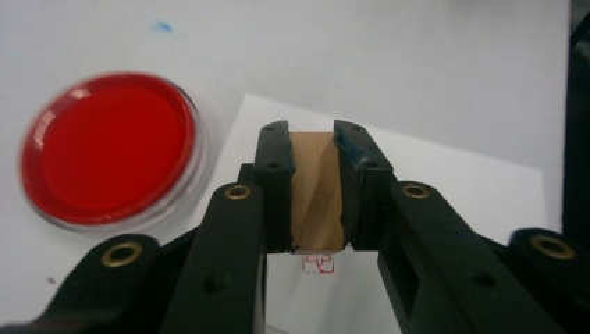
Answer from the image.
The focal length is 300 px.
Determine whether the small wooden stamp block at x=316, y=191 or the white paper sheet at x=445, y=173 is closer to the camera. small wooden stamp block
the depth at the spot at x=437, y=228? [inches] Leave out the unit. 2.5
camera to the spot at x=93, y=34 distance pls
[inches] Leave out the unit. 7.0
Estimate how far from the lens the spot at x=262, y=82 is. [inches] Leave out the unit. 6.4
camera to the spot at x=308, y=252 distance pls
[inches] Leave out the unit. 3.7
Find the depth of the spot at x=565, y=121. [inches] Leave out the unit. 6.0
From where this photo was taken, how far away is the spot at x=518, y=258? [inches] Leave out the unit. 2.4
